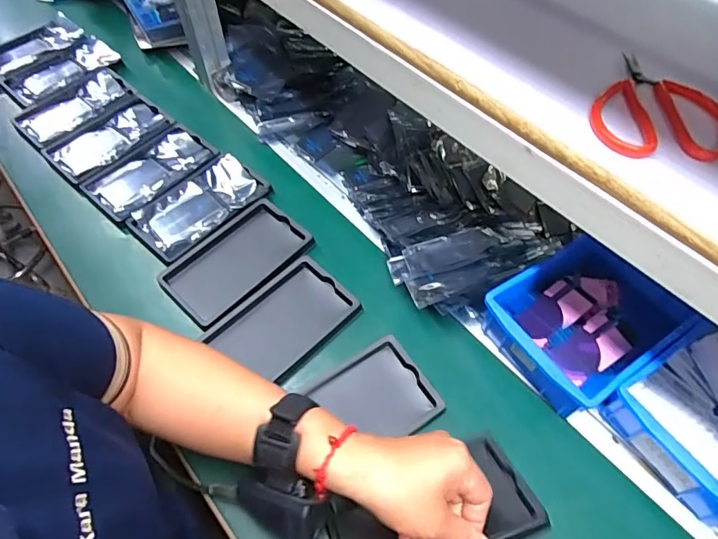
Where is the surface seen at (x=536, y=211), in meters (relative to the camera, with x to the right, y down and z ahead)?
(0.210, -0.069, 0.584)

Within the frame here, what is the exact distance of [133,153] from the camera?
65.2 centimetres

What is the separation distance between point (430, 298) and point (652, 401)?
9.05 inches

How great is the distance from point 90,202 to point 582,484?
2.046 ft

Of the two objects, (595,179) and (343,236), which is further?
(343,236)

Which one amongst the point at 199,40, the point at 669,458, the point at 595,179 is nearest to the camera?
the point at 595,179

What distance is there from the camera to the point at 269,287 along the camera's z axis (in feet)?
1.77

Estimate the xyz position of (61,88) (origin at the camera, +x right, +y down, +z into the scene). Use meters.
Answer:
(-0.440, -0.268, 0.723)

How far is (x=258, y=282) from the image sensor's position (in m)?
0.53

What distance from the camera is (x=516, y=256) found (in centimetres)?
51.5

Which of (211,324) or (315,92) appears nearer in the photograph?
(211,324)

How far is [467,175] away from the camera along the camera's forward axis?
0.57m

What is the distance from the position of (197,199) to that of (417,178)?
272 millimetres

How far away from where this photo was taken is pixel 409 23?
1.536ft

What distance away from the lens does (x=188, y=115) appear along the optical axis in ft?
2.36

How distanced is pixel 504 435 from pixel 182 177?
482 millimetres

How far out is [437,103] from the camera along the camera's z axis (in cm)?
42.5

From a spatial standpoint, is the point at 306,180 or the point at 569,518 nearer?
the point at 569,518

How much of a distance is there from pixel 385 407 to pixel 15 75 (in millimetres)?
725

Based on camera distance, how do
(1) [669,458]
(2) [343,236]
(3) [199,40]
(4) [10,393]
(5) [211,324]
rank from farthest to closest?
(3) [199,40]
(2) [343,236]
(5) [211,324]
(1) [669,458]
(4) [10,393]

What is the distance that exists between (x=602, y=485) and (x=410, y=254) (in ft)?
0.91

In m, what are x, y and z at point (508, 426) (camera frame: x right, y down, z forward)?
(0.141, 0.147, 0.463)

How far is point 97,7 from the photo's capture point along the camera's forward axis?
0.85m
